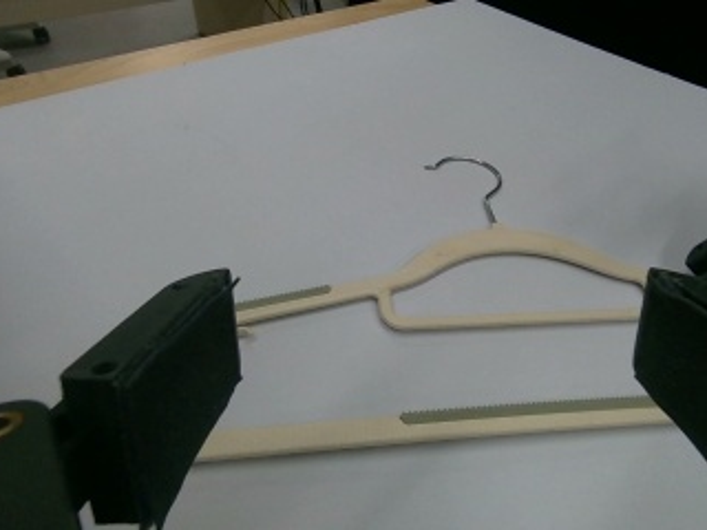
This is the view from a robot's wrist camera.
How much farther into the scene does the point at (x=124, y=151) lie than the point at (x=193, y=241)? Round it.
by 6 centimetres
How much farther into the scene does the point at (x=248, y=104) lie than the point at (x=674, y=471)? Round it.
by 20 centimetres
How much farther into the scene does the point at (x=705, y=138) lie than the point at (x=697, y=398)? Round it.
by 31 centimetres
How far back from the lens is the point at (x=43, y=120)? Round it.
The depth is 35 centimetres.
